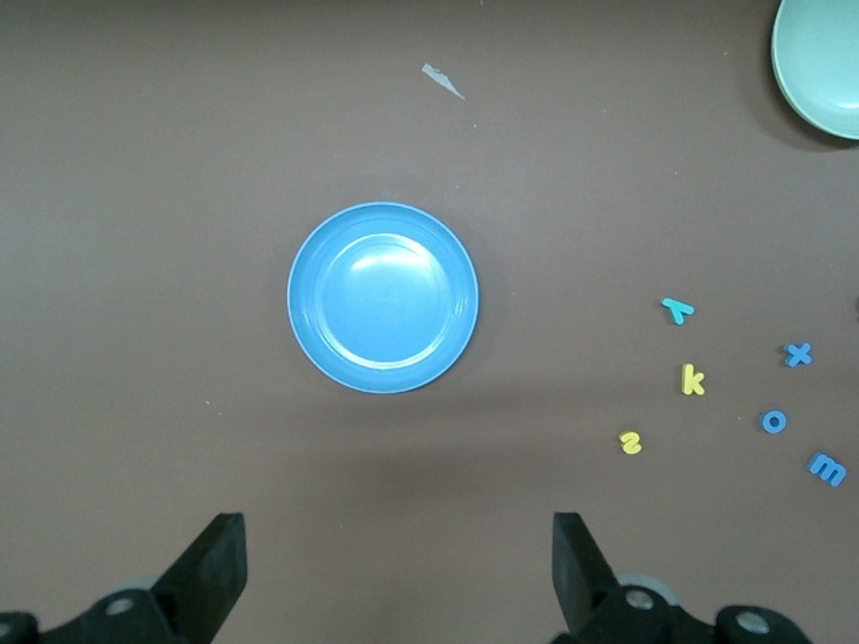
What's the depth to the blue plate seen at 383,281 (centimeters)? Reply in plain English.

The blue plate seen at 383,281 appears at a camera distance of 55.5 centimeters.

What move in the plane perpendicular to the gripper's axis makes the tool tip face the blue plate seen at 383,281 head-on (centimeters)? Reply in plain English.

Lining the jaws up with the blue plate seen at 383,281 requires a translation of 4.4 centimeters to the left and 7.7 centimeters up.

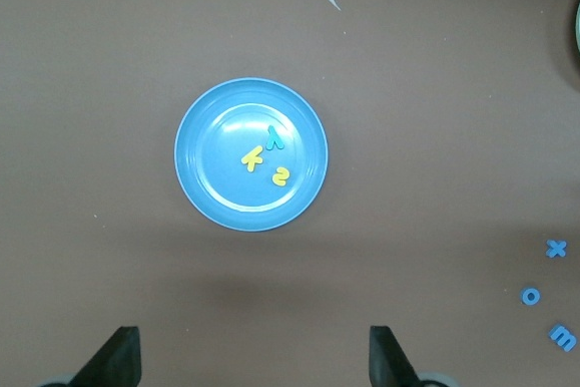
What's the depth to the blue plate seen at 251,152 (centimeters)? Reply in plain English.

The blue plate seen at 251,152 appears at a camera distance of 51.9 centimeters.

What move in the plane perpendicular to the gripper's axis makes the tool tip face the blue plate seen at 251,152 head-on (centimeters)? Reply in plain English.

Lining the jaws up with the blue plate seen at 251,152 requires a translation of 2.9 centimeters to the left and 7.7 centimeters up.

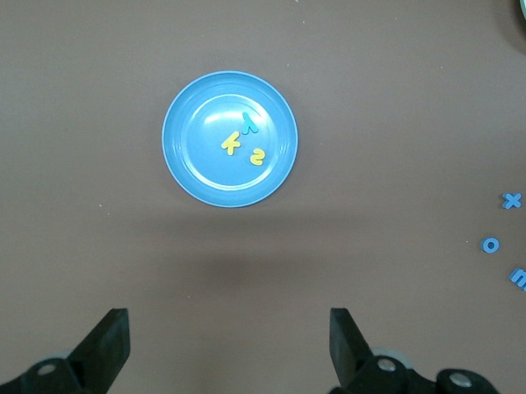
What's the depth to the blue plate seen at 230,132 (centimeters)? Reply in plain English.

The blue plate seen at 230,132 appears at a camera distance of 51.3 centimeters.

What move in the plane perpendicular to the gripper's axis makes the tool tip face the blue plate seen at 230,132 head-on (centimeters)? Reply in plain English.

Lining the jaws up with the blue plate seen at 230,132 requires a translation of 2.3 centimeters to the left and 11.3 centimeters up.

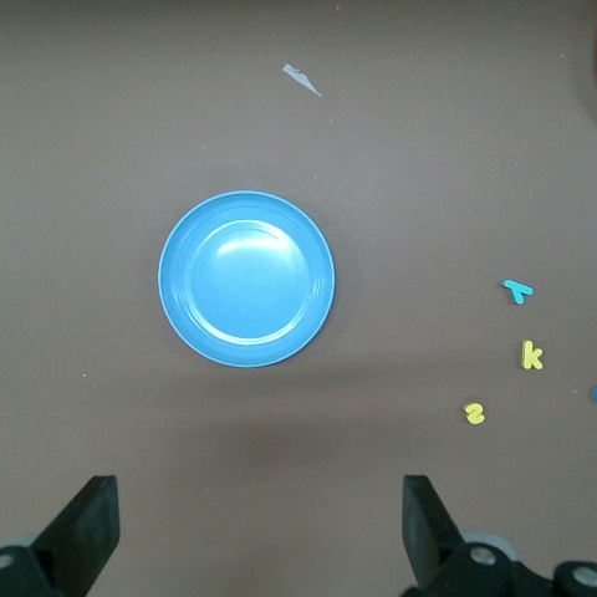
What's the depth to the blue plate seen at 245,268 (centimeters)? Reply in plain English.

The blue plate seen at 245,268 appears at a camera distance of 55.8 centimeters.

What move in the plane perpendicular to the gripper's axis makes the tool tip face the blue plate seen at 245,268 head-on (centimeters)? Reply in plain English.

Lining the jaws up with the blue plate seen at 245,268 requires a translation of 4.4 centimeters to the left and 6.9 centimeters up.

